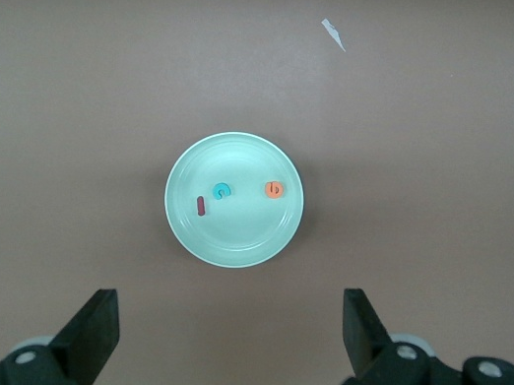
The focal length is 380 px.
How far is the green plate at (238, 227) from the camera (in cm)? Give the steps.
Real size ≈ 19.9 cm
Opposite edges: (164, 199), (302, 199)
Size in the image = 302 − 164 = 138 px
Distance from the camera = focal length × real size ÷ size in the image = 380 × 19.9 ÷ 138 = 54.8 cm
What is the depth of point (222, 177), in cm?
56.4
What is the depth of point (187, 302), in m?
0.590
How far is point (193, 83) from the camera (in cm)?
55.5
